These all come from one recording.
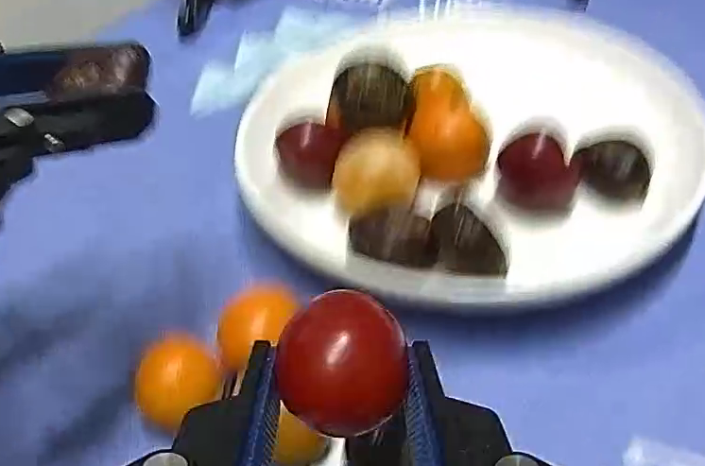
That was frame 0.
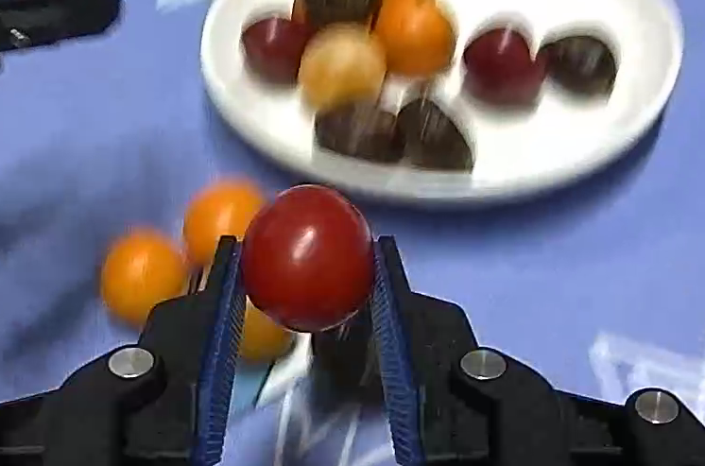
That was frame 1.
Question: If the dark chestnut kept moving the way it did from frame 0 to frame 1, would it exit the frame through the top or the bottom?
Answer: the top

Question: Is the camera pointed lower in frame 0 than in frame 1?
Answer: no

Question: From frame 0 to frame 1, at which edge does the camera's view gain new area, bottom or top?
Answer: bottom

